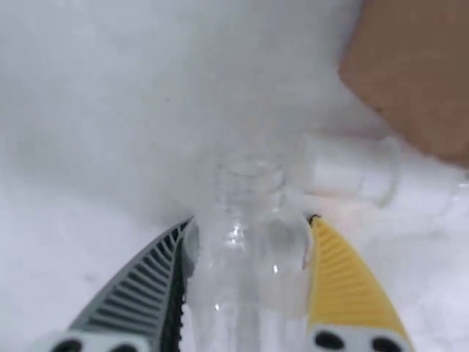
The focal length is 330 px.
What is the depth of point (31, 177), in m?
0.117
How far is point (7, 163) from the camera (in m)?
0.114
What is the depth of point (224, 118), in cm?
10.5
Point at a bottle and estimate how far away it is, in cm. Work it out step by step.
Location: (248, 243)
Opposite edges: (183, 249), (311, 249)
Size in pixels = 311 − 183 = 128 px
Actual size ≈ 5.0 cm
Distance from the camera = focal length × actual size ÷ size in pixels = 330 × 5.0 ÷ 128 = 12.9 cm
